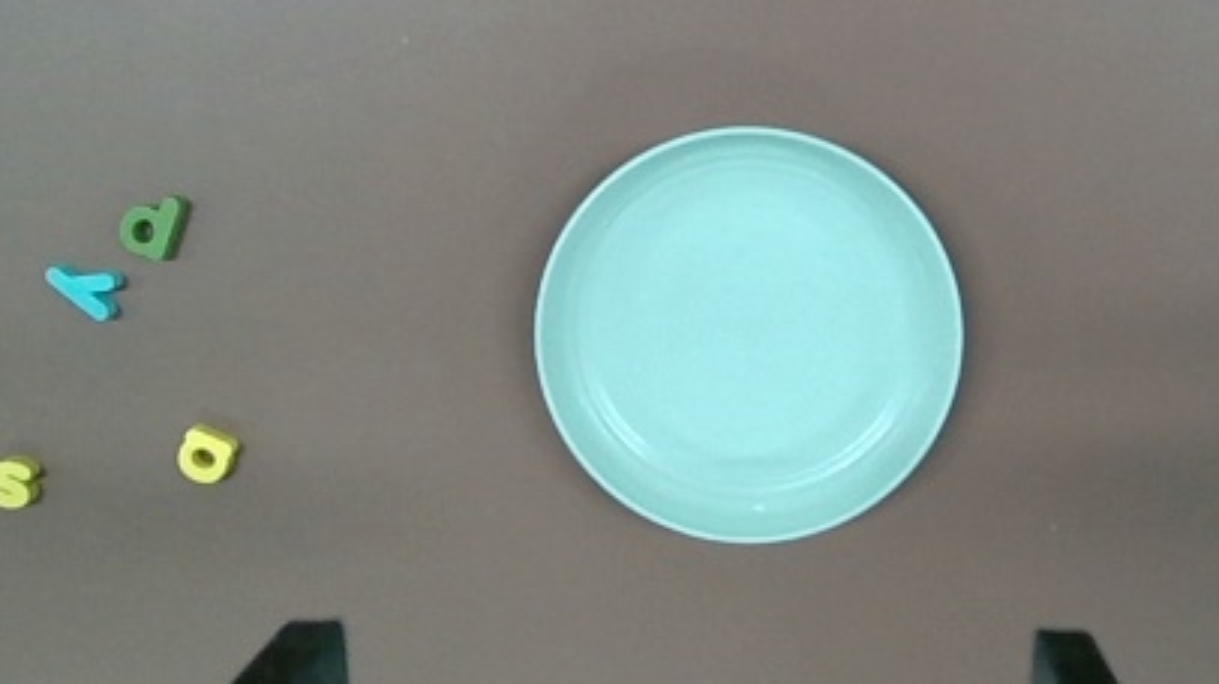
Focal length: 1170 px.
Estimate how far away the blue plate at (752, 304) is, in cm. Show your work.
Real size ≈ 19.9 cm
Opposite edges: (535, 334), (962, 334)
Size in pixels = 962 − 535 = 427 px
Depth = focal length × real size / size in pixels = 1170 × 19.9 / 427 = 54.5 cm
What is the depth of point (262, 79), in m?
0.549
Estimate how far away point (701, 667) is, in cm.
59.0
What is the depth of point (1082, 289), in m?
0.560
